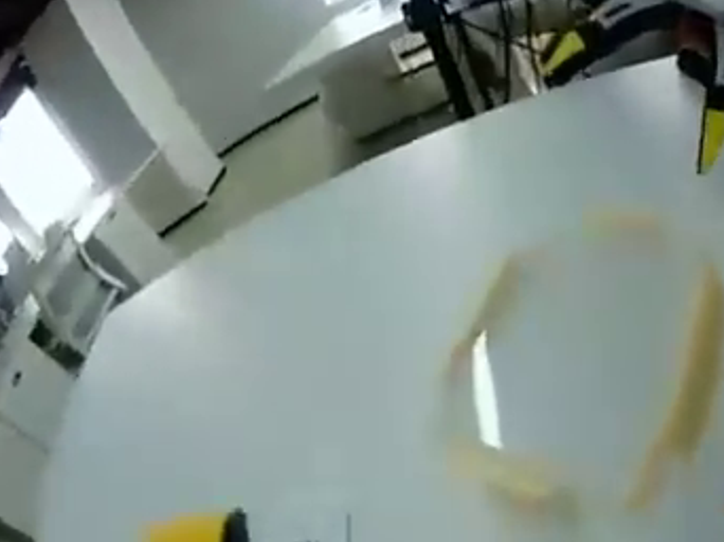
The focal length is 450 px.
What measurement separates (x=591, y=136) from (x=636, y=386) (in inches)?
11.67

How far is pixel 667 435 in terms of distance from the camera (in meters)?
0.179

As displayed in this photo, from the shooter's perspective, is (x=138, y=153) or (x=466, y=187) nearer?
(x=466, y=187)

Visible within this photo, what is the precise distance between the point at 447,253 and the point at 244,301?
10.06 inches

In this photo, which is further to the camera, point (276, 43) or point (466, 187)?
point (276, 43)

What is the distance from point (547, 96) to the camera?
1.687 ft

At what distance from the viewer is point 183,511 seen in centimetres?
33.4

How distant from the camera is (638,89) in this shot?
0.430m

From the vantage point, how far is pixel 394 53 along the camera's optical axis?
2329 millimetres

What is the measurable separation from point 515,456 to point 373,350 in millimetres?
148

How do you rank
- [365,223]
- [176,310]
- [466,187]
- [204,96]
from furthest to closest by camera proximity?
[204,96] → [176,310] → [365,223] → [466,187]

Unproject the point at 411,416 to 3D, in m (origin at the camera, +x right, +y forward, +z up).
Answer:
(0.030, 0.281, -0.095)

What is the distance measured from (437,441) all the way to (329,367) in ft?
0.414

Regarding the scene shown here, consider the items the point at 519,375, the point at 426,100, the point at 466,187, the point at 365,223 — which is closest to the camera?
the point at 519,375

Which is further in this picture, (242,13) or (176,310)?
(242,13)

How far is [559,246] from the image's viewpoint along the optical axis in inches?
12.47

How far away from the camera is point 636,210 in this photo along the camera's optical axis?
0.984ft

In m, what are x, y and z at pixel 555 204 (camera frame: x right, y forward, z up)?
(0.163, 0.354, 0.060)

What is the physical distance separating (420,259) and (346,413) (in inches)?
6.05

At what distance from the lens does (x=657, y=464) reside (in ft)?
0.565

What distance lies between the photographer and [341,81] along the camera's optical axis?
7.474ft

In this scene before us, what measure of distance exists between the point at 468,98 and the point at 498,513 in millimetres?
730

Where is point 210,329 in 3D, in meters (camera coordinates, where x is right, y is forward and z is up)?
(-0.186, 0.516, -0.065)
